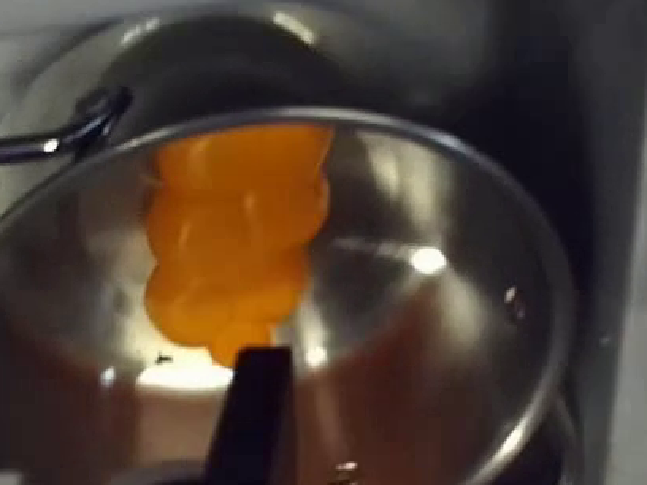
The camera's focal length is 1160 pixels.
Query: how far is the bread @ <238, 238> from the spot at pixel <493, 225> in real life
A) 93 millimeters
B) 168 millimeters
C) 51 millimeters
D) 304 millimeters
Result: C
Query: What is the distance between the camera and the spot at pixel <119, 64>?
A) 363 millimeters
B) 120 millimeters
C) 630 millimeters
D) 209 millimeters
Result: D
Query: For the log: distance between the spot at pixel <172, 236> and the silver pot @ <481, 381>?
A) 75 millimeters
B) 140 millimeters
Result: A
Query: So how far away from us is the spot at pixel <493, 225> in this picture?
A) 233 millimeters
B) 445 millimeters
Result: A
